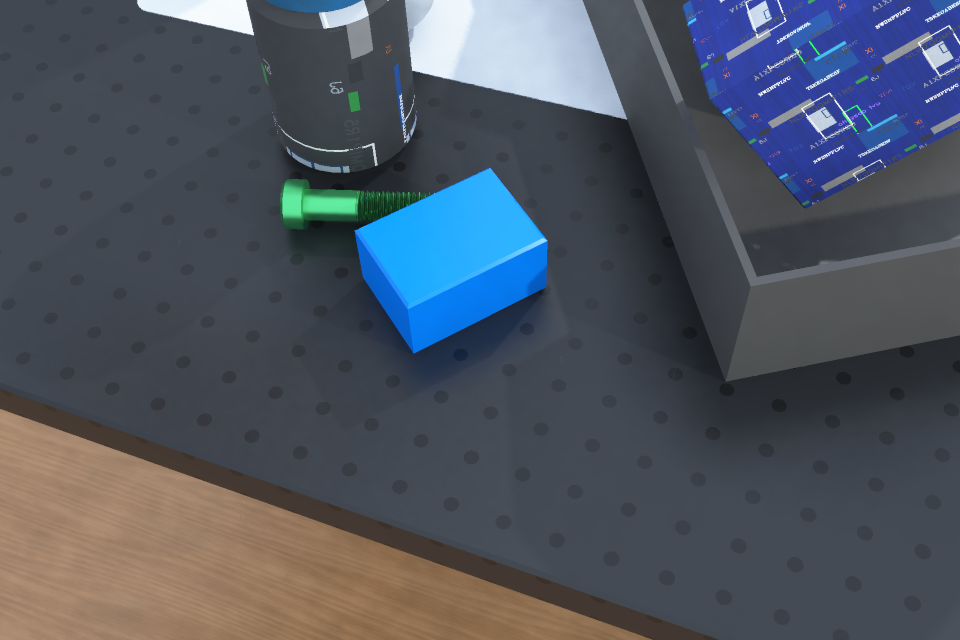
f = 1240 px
How far back from the lens is the block at 452,259? Round it. -> about 56 cm
camera to the bolt at 337,204 distance pls
Round it. -> about 61 cm
What depth would a depth sensor at the camera report for the spot at pixel 700,393? Round it. -> about 56 cm
Is the distance from the camera to the spot at pixel 494,213 smaller than the distance from the camera to the spot at pixel 302,615? Yes or no? -> yes
Which is further into the scene, the spot at pixel 214,541 or the spot at pixel 704,29? -> the spot at pixel 214,541
What distance is the spot at pixel 904,163 from the camera at? Round it. -> about 63 cm
Estimate the camera's range to the spot at pixel 762,240. Round it. -> about 61 cm
